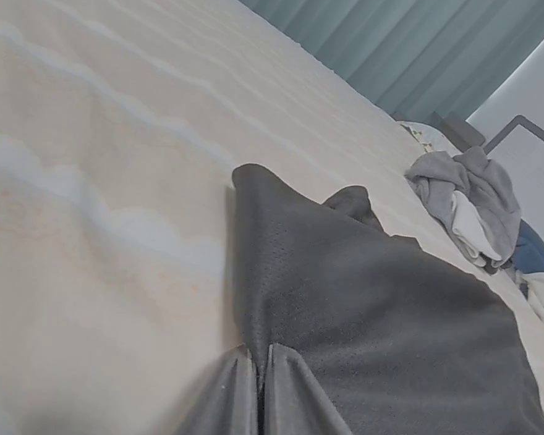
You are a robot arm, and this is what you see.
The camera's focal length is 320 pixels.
Q: in the picture how much farther away the point at (344, 70) is than the point at (147, 280)
[m] Answer in JSON.
A: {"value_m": 1.352}
Q: Could you estimate how far the point at (243, 9) is from the camera in m? Answer in JSON.
A: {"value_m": 0.833}
Q: In this picture, how far from the camera is the point at (517, 111) in m? Answer in JSON.
A: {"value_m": 1.319}
Q: In this picture, how far from the camera is the point at (493, 139) in m? Answer in JSON.
A: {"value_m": 1.357}
Q: From the camera, how far is the point at (33, 159) in m? Answer in JSON.
A: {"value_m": 0.093}
Q: What's the distance between the point at (147, 280) and the point at (344, 70) in m? Answer in JSON.
A: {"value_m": 1.588}
